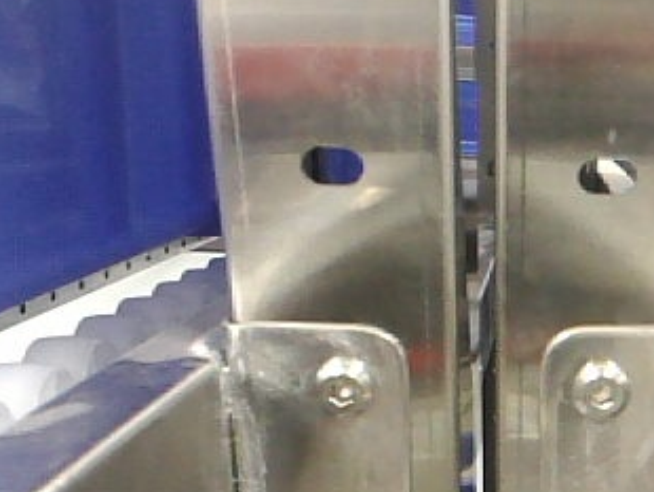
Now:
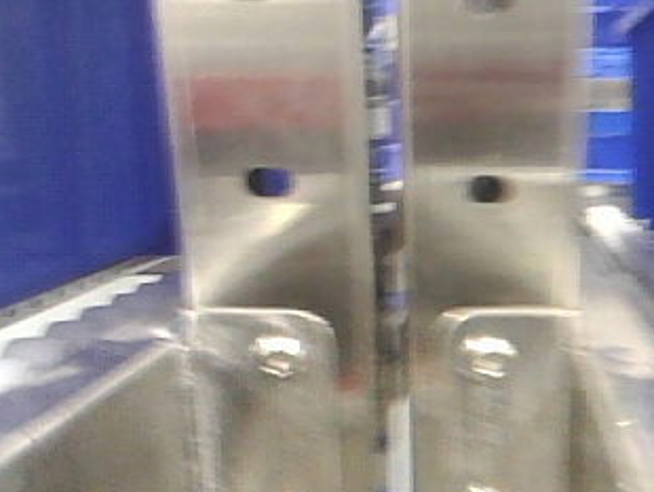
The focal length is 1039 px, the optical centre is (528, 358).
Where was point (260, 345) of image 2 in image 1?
[316, 368]
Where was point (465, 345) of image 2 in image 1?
[568, 370]
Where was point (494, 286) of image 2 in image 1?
[606, 297]
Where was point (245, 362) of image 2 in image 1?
[298, 387]
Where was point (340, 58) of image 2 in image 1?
[421, 5]
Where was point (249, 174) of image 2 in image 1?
[307, 154]
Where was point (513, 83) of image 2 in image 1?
[641, 39]
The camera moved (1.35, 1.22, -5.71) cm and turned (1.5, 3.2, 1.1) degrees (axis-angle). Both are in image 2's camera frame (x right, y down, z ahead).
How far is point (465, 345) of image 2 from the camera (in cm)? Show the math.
Same point in image 1: (568, 370)
Lens distortion: small
Without the rotation = (568, 370) rotated by (-1.5, -3.2, -1.1) degrees = (510, 397)
Shift in y = 397 - 345 = 52 px
Pixels from centre = 397 - 358 = 39 px
Depth = (focal length * move down - pixels from centre * move ahead) / shift = (1039 * 1.22 - 39 * (-5.71)) / 52 = (1267.58 - (-222.69)) / 52 = 1490.27 / 52 = 28.7 cm
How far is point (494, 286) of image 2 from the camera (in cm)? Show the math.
Same point in image 1: (606, 297)
Lens distortion: small
Without the rotation = (606, 297) rotated by (-1.5, -3.2, -1.1) degrees = (547, 323)
Shift in x = 547 - 494 = 53 px
Pixels from centre = 547 - 528 = 19 px
Depth = (focal length * move right - pixels from centre * move ahead) / shift = (1039 * 1.35 - 19 * (-5.71)) / 53 = (1402.65 - (-108.49)) / 53 = 1511.14 / 53 = 28.5 cm
